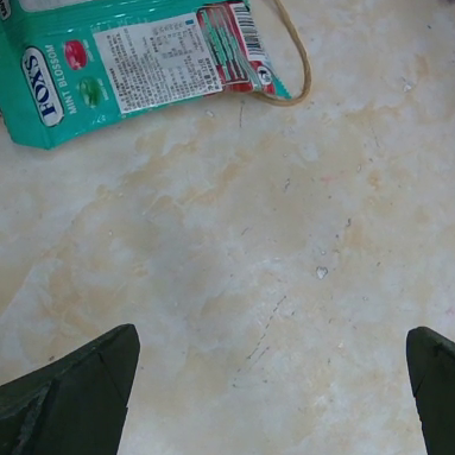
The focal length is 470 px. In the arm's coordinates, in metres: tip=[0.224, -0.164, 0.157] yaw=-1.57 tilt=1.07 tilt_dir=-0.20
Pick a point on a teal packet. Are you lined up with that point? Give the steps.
Teal packet: at (134, 65)
Going straight down, the gripper lands at: (193, 346)
Gap right in the image ≈ -0.044 m
Gap up in the image ≈ 0.153 m
Image right, in the arm's axes = (cos(yaw), sin(yaw)) = (cos(-1.57), sin(-1.57)) = (0.001, -1.000)
Image up, in the arm's axes = (-sin(yaw), cos(yaw)) = (1.000, 0.001)
Move = gap right × image right + gap up × image up = -0.044 × (0.001, -1.000) + 0.153 × (1.000, 0.001) = (0.153, 0.044) m
Goal = tip + move = (0.224, -0.164) + (0.153, 0.044) = (0.377, -0.120) m
Distance to move = √(0.153² + 0.044²) = 0.159 m
Lined up (within 0.02 m)? 0.159 ≥ 0.02, so no
